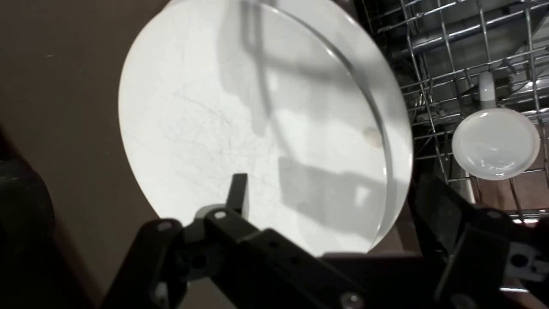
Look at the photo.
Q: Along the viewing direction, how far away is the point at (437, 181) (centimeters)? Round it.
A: 14
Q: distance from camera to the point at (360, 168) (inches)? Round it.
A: 7
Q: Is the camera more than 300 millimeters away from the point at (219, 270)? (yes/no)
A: No.
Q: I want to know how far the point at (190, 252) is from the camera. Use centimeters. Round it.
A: 11
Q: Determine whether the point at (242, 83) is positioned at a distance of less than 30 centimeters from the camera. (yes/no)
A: Yes.
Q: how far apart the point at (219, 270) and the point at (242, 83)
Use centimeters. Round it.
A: 11
